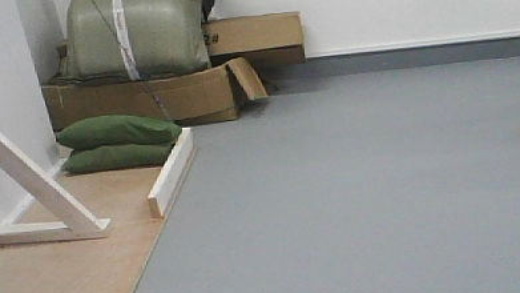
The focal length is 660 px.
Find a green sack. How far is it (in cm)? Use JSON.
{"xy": [108, 128], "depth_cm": 257.1}
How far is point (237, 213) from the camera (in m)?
2.200
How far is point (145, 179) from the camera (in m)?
2.510
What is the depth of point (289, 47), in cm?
311.1
